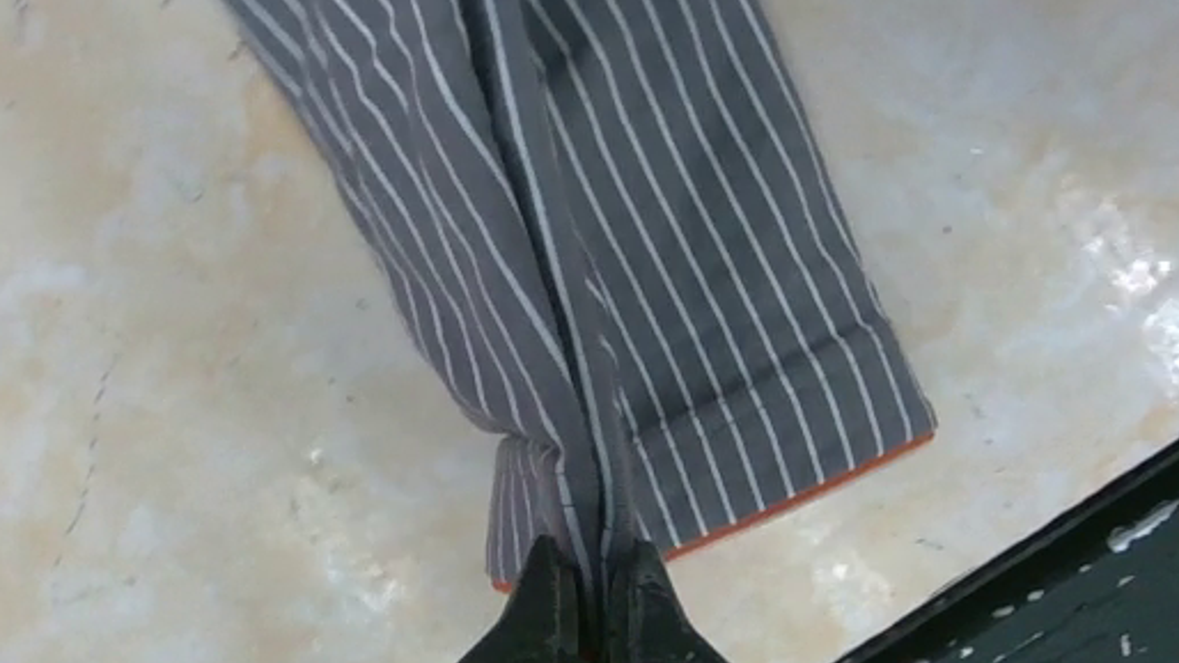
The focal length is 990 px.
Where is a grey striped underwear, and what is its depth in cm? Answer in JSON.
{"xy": [508, 33], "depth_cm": 17.0}
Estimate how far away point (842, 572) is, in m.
0.230
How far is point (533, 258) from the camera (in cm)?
16.8
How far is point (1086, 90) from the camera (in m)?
0.202
